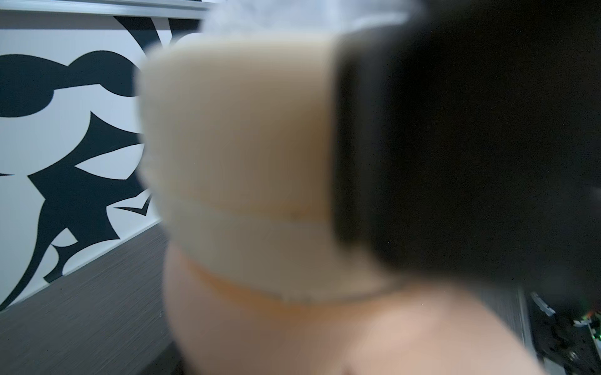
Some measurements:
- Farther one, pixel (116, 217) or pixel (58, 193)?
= pixel (116, 217)
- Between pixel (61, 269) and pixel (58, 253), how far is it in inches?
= 1.4
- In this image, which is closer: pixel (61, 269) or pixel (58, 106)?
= pixel (58, 106)
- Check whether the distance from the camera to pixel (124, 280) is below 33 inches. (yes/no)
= Yes.
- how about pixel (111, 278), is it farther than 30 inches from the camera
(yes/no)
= No.
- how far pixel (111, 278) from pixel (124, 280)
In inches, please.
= 1.0
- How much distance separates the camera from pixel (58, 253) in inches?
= 16.0
